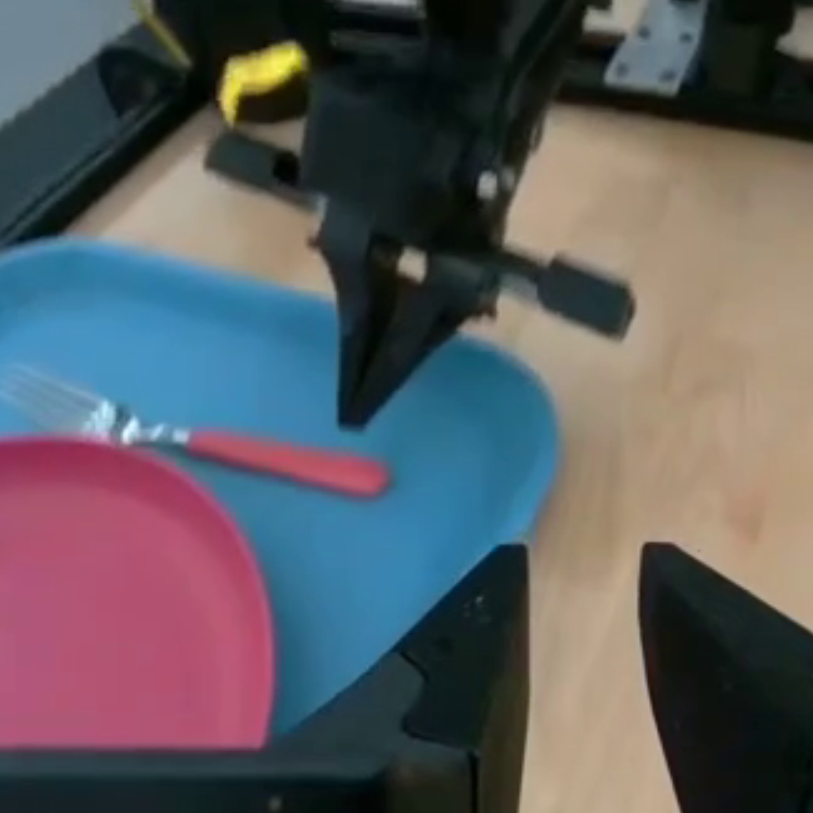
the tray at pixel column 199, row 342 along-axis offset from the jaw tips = 32.9cm.
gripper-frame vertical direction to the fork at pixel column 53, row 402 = Down.
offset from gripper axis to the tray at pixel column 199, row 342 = 17.3cm left / 3.8cm down.
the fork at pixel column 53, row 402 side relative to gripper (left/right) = Left.
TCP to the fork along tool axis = 29.8cm.
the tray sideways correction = 17.3cm left.
